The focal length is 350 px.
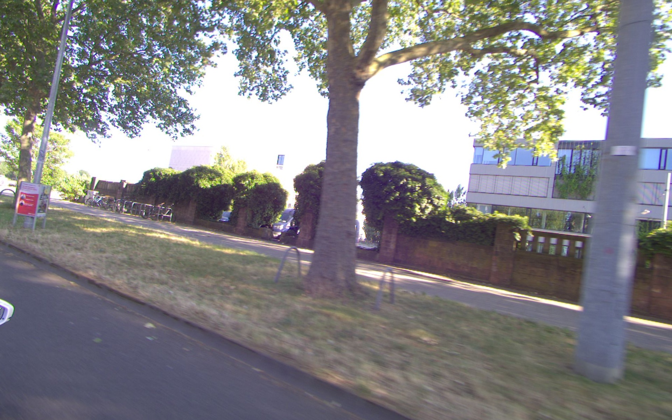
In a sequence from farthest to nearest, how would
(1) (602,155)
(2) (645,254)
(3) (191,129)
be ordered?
1. (3) (191,129)
2. (2) (645,254)
3. (1) (602,155)

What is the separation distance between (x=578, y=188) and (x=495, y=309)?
136 ft

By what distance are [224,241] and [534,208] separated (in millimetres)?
40516

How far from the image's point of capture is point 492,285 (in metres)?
13.2

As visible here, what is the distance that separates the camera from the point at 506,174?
147 feet

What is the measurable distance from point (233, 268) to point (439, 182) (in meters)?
10.3

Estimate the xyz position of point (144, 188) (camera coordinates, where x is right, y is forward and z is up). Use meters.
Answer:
(-14.10, 25.25, 2.19)

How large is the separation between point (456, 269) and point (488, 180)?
1418 inches

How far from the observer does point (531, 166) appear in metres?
43.4

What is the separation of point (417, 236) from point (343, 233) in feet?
30.2

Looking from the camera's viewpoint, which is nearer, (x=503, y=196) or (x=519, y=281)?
(x=519, y=281)

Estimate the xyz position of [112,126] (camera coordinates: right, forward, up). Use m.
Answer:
(-13.27, 20.40, 5.29)

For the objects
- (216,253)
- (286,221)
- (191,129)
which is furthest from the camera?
(286,221)

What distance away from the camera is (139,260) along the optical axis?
7296mm

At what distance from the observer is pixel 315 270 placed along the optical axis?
655 cm

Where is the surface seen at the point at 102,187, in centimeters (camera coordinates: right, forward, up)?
(-2025, 2981, 268)

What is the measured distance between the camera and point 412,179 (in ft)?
49.9

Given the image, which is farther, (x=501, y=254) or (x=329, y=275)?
(x=501, y=254)

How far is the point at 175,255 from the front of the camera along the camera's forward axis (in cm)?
876

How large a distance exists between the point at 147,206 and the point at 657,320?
93.8ft

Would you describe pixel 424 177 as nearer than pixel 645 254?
No

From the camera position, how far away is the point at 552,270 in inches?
489

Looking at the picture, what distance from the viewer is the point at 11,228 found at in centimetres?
920
